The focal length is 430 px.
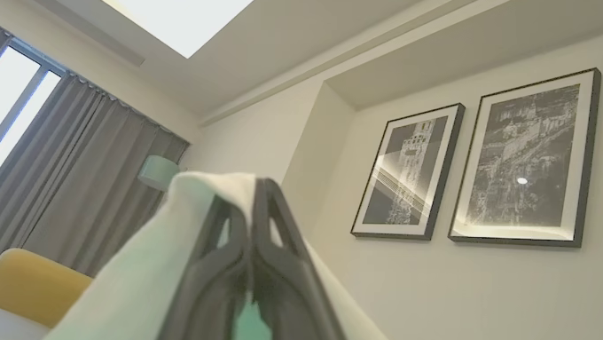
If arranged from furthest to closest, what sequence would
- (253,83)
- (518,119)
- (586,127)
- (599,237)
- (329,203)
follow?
(253,83)
(329,203)
(518,119)
(586,127)
(599,237)

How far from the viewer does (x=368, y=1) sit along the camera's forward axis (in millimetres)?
2093

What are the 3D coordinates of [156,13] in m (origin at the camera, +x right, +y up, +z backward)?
(-1.016, 1.100, -2.905)

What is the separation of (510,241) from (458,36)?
846 millimetres

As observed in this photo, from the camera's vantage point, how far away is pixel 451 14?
1.814m

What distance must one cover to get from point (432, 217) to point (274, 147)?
3.390 feet

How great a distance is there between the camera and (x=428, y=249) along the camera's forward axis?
1.647 m

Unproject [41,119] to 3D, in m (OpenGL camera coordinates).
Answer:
(-2.059, 0.400, -3.184)

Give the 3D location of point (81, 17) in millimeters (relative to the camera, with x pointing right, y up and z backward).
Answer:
(-1679, 1170, -3082)

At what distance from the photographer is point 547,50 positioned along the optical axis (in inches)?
66.66

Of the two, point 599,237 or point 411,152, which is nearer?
point 599,237

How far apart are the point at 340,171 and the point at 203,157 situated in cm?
146.6

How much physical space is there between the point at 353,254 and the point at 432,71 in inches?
35.12

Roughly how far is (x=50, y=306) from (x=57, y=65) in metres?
1.994

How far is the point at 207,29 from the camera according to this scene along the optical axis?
276.9 centimetres

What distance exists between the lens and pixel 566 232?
4.232ft

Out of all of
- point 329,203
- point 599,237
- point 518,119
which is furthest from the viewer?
point 329,203

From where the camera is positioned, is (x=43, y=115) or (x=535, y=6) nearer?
(x=535, y=6)

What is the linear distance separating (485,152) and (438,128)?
0.287 metres

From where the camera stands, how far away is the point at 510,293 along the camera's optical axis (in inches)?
52.87

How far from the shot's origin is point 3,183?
298.3 centimetres

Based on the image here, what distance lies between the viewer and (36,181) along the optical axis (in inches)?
122.69

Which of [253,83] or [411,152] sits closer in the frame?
[411,152]
